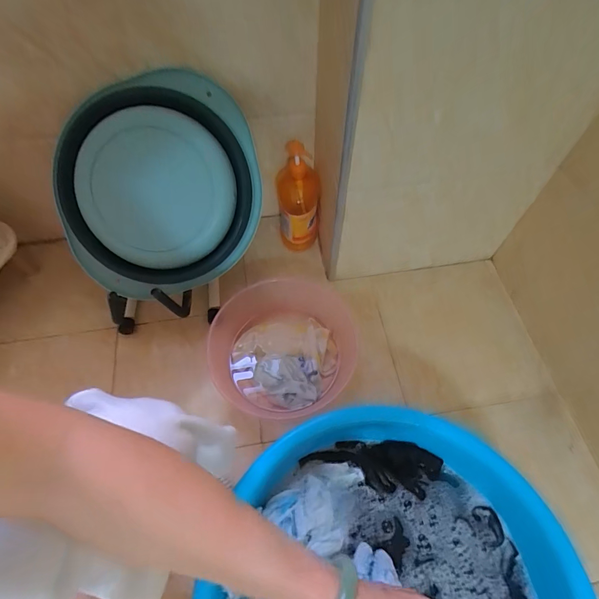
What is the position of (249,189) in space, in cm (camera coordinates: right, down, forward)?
(-9.0, -20.0, 65.9)

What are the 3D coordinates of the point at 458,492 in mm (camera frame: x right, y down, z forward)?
(254, 309, 582)

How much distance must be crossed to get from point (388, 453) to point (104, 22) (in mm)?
799

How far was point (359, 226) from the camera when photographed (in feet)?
2.422

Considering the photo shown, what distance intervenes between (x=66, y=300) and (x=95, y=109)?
46.0 cm

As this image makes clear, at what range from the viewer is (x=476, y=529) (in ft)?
1.827

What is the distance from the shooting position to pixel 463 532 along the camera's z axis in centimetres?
55.5

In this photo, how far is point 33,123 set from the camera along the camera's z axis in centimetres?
66.6

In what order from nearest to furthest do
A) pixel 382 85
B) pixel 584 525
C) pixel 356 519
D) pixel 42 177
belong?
pixel 382 85
pixel 356 519
pixel 584 525
pixel 42 177

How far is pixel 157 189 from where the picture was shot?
2.200 ft

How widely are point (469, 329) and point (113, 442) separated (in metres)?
0.786

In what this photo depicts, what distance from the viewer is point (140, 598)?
320 mm

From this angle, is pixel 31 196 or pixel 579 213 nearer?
pixel 579 213

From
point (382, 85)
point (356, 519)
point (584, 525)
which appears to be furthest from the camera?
point (584, 525)

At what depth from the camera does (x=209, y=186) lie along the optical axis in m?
0.656

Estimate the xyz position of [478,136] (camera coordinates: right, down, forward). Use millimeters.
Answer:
(297, -269, 603)

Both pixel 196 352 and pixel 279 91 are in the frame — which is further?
pixel 196 352

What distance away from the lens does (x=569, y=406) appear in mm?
700

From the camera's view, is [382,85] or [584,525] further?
[584,525]

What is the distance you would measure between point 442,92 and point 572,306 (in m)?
0.485

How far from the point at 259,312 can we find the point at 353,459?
341mm

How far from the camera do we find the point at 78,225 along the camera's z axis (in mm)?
660

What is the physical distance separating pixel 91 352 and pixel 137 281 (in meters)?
0.253
